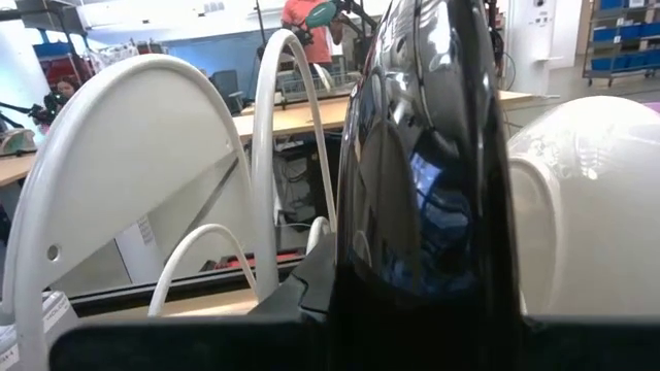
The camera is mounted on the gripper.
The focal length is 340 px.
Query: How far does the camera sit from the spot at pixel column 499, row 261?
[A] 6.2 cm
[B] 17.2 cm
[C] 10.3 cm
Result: A
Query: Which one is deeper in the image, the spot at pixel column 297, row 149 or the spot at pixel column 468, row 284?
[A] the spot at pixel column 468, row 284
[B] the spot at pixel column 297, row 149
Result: B
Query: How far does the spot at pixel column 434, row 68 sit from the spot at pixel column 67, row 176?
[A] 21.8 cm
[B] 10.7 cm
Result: B
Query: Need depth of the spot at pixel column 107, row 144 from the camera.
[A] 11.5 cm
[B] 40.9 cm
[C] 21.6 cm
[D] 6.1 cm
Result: A
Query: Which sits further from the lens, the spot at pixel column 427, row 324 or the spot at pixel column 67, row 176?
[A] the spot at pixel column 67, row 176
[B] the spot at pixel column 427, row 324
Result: A
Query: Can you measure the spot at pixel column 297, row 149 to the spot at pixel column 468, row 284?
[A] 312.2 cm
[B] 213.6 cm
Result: B
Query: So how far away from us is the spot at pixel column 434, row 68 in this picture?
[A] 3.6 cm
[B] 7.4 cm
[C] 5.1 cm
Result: B
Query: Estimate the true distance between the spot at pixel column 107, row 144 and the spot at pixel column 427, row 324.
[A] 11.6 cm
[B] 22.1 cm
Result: A
